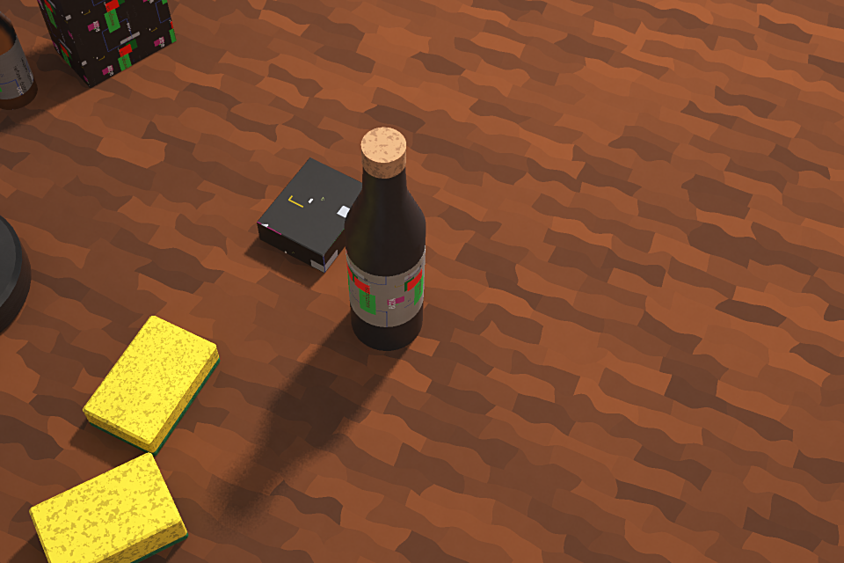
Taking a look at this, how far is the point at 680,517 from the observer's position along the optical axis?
84.5cm

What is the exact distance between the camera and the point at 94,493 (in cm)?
80.7

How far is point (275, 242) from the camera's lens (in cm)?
95.9

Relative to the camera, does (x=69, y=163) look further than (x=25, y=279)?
Yes

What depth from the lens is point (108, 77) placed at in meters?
1.066

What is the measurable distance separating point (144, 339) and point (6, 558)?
0.192 meters

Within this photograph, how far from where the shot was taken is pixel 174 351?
34.73 inches

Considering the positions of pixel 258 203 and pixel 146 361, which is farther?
pixel 258 203

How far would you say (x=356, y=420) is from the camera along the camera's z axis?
0.883m

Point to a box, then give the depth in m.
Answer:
(310, 215), 0.953 m

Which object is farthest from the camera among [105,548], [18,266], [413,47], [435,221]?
[413,47]

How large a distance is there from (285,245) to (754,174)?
0.433 metres

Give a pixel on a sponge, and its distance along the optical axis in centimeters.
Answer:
(152, 385), 86.6 centimeters

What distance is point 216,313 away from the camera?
0.932 m

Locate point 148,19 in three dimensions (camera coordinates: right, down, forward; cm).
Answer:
(-25.9, -24.7, 105.0)

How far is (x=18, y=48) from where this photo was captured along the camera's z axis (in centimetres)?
100.6

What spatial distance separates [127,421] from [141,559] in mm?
104

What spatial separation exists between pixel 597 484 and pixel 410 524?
0.486 ft

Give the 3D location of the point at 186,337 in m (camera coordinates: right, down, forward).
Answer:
(-0.188, 0.045, 0.889)
